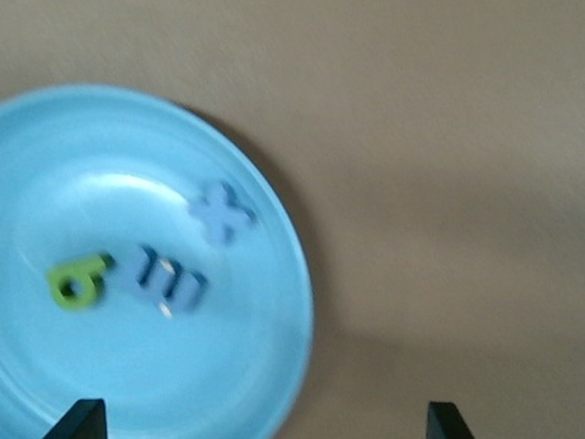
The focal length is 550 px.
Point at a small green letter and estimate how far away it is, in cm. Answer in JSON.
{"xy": [76, 282], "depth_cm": 26.9}
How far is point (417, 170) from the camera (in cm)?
25.1
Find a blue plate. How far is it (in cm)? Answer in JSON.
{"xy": [63, 177], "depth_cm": 26.2}
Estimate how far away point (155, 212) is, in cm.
26.2
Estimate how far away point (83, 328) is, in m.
0.277
